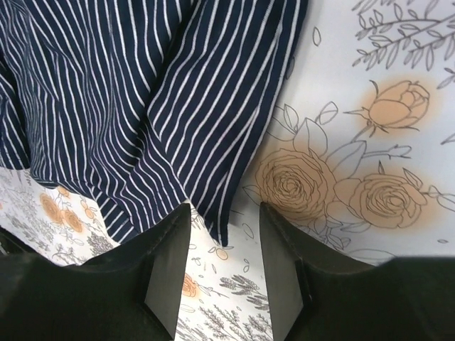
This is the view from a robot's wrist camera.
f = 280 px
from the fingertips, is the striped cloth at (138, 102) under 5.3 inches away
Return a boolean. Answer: True
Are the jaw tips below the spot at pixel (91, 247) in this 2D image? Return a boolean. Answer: False
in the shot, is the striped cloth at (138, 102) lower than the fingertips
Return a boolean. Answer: False
